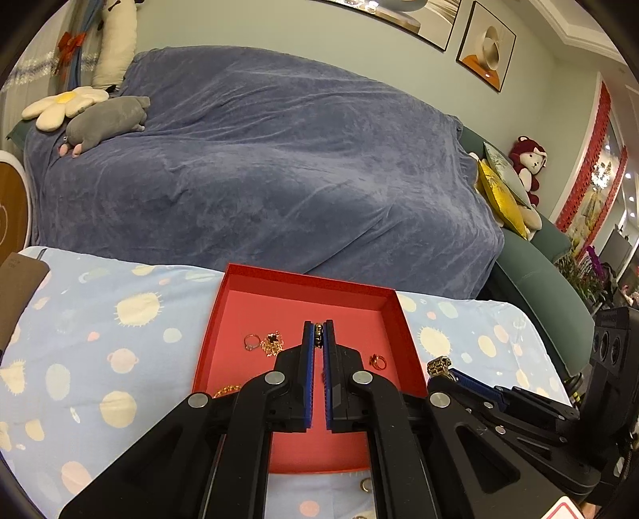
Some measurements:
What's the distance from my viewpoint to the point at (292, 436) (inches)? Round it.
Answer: Depth: 8 inches.
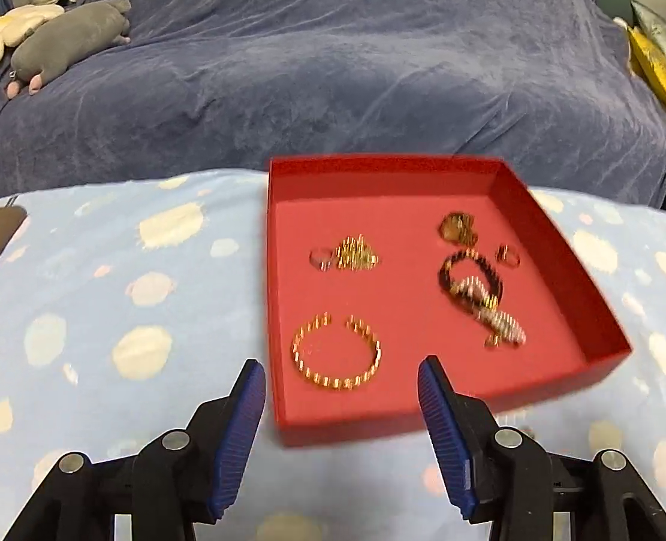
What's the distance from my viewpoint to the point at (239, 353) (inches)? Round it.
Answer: Depth: 10 inches.
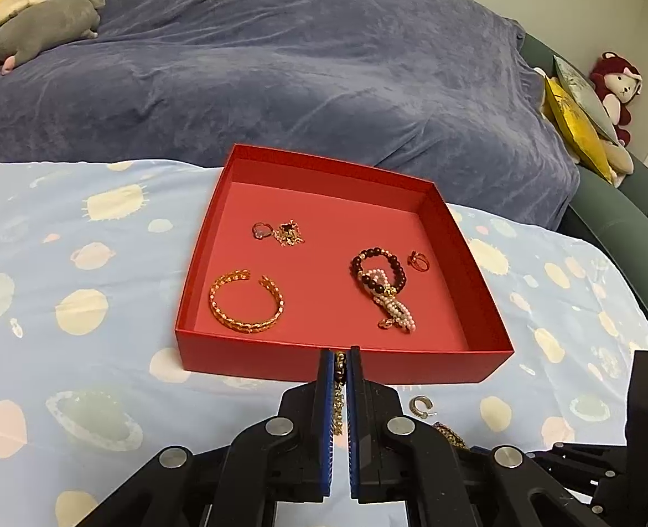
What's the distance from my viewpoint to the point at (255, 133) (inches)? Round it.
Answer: Depth: 30 inches.
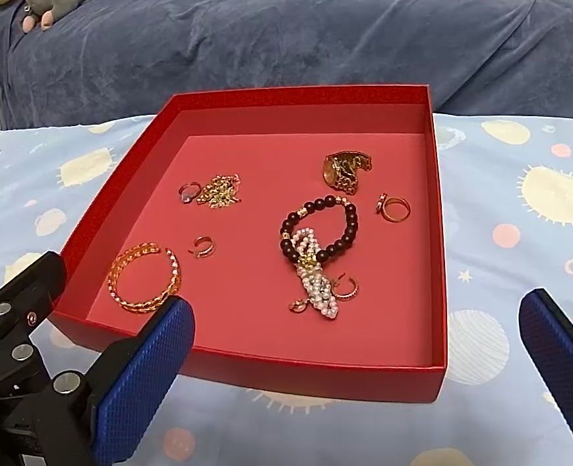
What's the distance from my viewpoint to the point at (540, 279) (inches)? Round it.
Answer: Depth: 9 inches.
